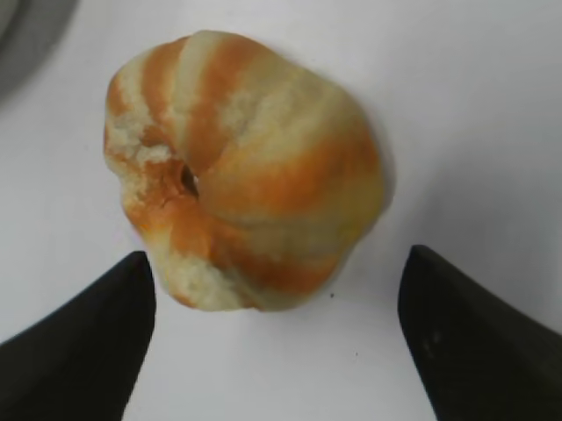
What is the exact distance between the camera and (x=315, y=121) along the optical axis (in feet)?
0.411

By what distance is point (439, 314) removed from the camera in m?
0.096

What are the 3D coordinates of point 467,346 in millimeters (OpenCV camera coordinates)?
(36, 29, 84)

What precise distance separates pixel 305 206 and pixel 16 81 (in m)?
0.137

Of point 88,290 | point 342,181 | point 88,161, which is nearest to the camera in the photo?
point 88,290

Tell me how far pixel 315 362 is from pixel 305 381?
11mm

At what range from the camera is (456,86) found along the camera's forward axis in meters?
0.154

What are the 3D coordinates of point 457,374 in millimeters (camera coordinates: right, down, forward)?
(36, 37, 89)

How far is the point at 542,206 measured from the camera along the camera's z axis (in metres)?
0.161

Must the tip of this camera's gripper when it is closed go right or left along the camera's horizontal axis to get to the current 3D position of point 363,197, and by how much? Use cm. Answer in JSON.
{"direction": "right", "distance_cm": 2.5}

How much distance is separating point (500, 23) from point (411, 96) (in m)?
0.036

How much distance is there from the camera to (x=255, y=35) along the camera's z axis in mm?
160

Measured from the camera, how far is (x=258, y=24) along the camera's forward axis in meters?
0.158

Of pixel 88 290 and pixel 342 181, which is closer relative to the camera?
pixel 88 290

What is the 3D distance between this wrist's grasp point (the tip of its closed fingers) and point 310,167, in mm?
34

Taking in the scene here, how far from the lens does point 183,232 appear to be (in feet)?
0.519

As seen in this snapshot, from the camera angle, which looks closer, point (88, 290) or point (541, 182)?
point (88, 290)

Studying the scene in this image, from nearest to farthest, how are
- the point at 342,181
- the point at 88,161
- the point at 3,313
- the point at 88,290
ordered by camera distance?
the point at 88,290 < the point at 342,181 < the point at 88,161 < the point at 3,313

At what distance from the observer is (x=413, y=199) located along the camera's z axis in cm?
16.7

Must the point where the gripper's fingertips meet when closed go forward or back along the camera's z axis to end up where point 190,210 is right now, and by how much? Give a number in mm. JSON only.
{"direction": "forward", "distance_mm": 40}

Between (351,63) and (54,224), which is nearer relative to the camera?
(351,63)

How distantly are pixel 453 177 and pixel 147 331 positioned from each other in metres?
0.119

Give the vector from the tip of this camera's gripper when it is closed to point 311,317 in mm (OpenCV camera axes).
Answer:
(13, 28, 67)

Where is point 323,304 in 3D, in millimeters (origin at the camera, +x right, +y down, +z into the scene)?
(17, 47, 185)

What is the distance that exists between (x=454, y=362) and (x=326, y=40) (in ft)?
0.374

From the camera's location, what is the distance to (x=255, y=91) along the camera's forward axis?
0.126m

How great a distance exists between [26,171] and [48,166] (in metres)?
0.011
